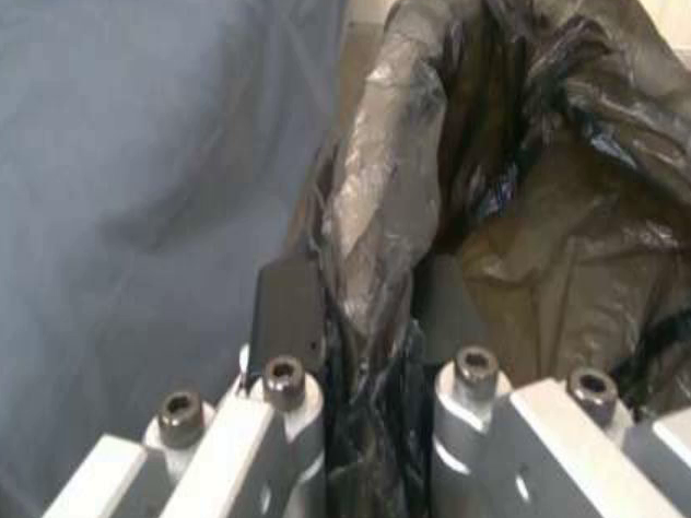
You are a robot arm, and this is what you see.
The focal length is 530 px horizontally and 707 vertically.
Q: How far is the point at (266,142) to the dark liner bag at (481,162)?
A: 34.7 cm
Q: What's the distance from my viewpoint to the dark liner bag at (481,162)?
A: 19.3 cm
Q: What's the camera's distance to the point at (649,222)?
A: 19.2 cm
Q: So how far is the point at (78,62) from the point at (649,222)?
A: 40.2 cm
